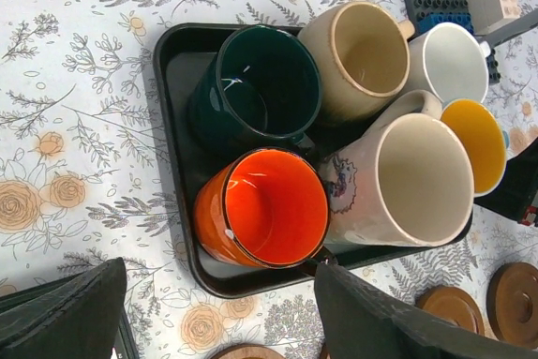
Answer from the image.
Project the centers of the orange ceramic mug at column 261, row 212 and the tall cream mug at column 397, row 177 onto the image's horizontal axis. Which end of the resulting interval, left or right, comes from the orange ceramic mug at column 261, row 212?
left

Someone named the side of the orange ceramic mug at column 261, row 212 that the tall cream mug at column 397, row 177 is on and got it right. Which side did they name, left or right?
right

